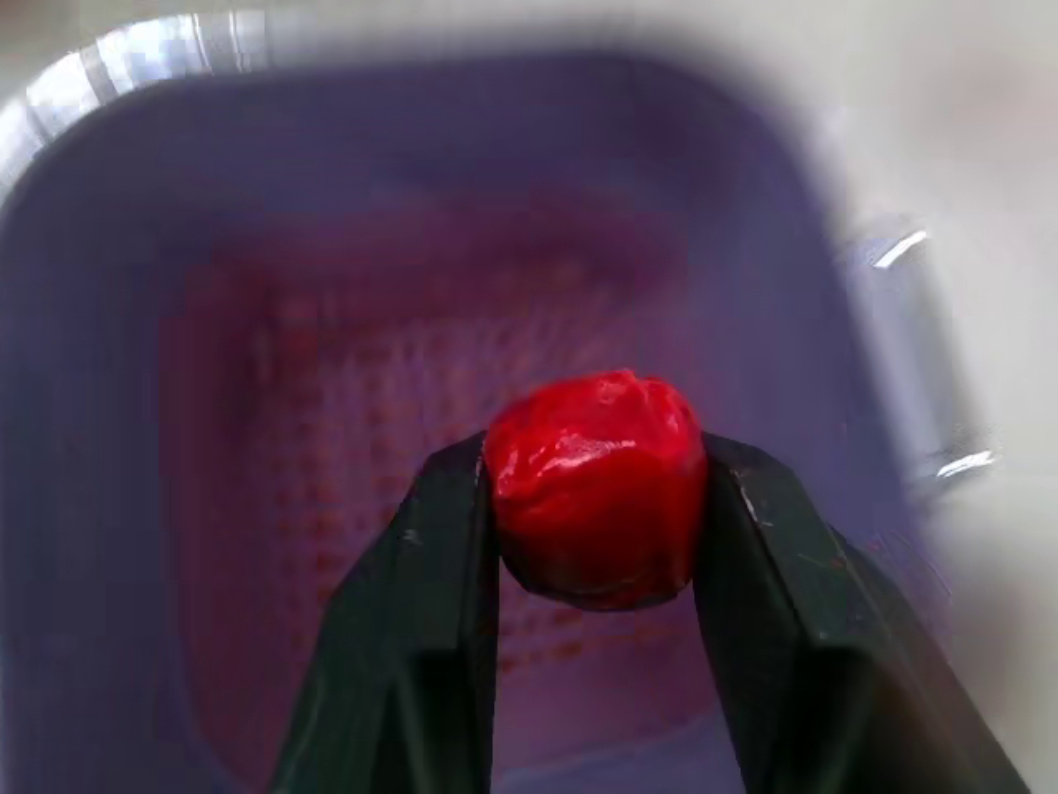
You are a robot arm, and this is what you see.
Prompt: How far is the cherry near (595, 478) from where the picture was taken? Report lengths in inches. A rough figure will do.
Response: 3

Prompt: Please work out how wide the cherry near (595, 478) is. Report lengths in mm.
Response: 25

